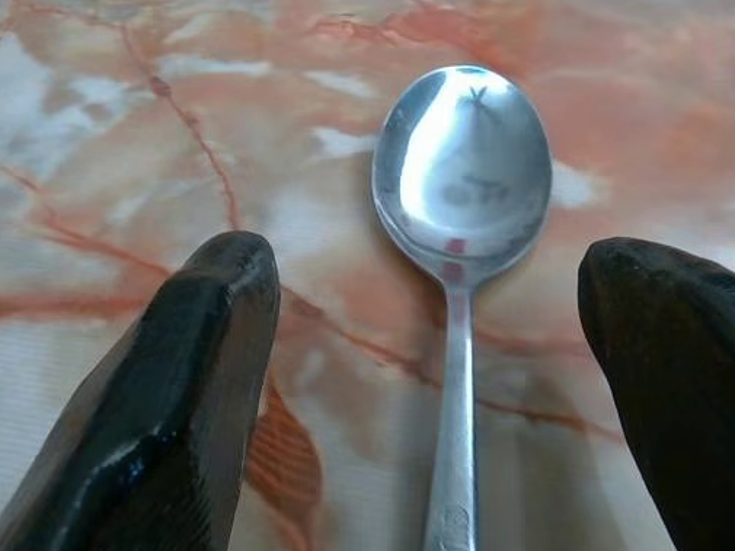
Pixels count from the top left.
How much more distant from the viewpoint is the point at column 537, row 228 than the point at column 699, row 276? [m]
By about 0.056 meters.
Which of the two, the point at column 465, row 80 or the point at column 670, row 77, is further from the camera?
The point at column 670, row 77 is the farther one.
Checking: how far is the point at column 440, row 276 from my camera right now? [m]
Its depth is about 0.134 meters.
Let me know whether the point at column 421, row 417 is farther from the camera than 0.2 meters. Return a boolean.
false
what's the real distance the point at column 421, row 417 to the point at column 670, row 77
[m]
Best guess: 0.152 meters.
Give the 3D distance separating the point at column 440, row 276 and the point at column 537, row 228. [m]
About 0.026 meters.
